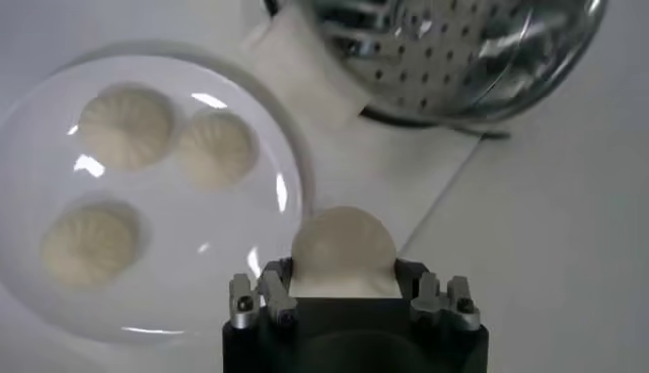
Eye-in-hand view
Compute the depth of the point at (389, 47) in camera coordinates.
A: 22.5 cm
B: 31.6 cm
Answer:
B
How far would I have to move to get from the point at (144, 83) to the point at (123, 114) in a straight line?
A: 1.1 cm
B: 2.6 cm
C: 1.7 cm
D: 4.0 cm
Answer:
D
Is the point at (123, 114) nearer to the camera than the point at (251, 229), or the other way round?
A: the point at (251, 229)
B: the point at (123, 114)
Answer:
B
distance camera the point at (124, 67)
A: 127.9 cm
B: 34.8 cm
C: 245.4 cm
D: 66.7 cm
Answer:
B
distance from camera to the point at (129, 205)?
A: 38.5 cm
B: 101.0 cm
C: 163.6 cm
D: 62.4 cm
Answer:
A
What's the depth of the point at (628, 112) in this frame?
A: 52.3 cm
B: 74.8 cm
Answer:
A
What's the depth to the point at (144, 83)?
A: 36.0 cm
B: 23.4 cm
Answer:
A
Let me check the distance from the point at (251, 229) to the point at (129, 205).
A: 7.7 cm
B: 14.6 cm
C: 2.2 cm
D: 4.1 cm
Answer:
B
